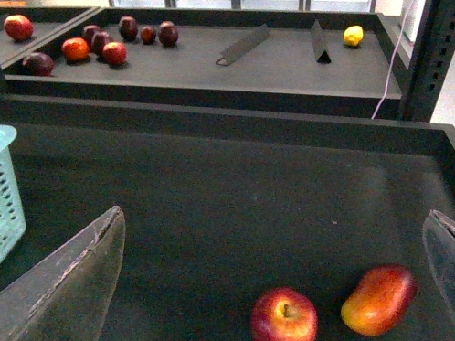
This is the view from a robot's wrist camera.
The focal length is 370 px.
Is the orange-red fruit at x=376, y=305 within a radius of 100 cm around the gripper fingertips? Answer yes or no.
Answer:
Yes.
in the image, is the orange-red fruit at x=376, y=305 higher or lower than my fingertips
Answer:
Lower.
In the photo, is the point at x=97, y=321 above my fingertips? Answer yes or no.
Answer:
No.
